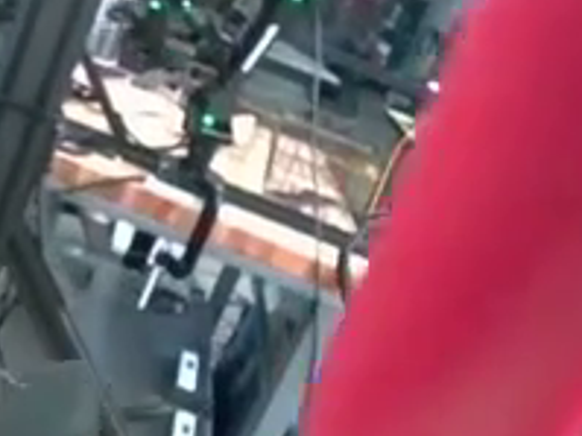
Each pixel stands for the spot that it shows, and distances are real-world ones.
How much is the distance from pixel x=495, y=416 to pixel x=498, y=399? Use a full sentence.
From pixel x=495, y=416 to pixel x=498, y=399 it is 0.002 meters.
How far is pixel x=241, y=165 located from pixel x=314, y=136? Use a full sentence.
Pixel x=241, y=165 and pixel x=314, y=136 are 0.359 meters apart.
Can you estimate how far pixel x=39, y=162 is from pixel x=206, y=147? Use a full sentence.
Taking depth into account, pixel x=206, y=147 and pixel x=39, y=162 are 1.285 meters apart.
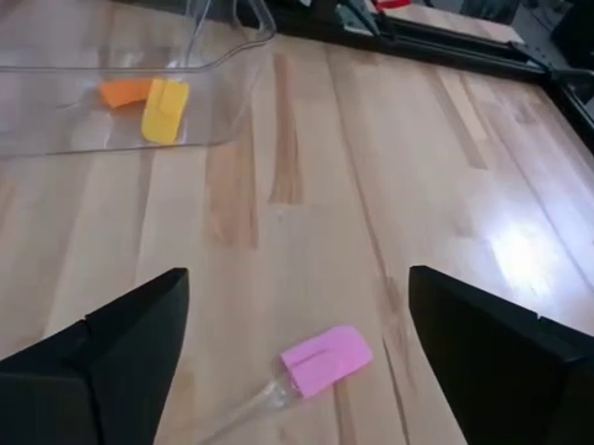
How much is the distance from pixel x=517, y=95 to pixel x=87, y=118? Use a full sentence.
From pixel x=517, y=95 to pixel x=87, y=118 it is 0.566 meters.
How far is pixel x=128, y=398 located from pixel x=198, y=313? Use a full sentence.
Pixel x=128, y=398 and pixel x=198, y=313 are 0.200 meters apart.
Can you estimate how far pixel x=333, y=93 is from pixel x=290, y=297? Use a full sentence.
Taking depth into account, pixel x=290, y=297 and pixel x=333, y=93 are 0.270 meters apart.
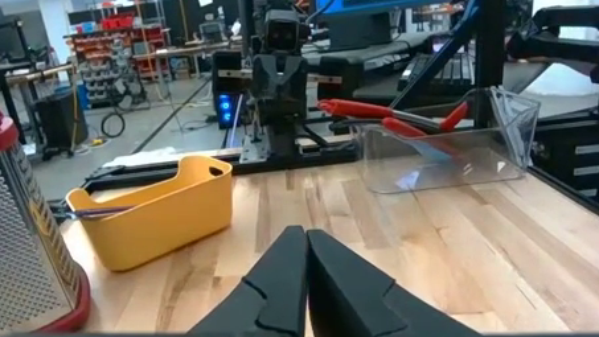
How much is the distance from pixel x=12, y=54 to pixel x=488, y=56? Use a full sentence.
From pixel x=12, y=54 to pixel x=488, y=56 it is 4.067 meters.
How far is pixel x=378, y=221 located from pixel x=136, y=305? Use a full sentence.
Pixel x=378, y=221 and pixel x=136, y=305 are 0.255 meters apart.
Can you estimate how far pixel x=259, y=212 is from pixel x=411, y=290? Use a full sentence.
Taking depth into account, pixel x=411, y=290 and pixel x=259, y=212 are 0.207 meters apart.
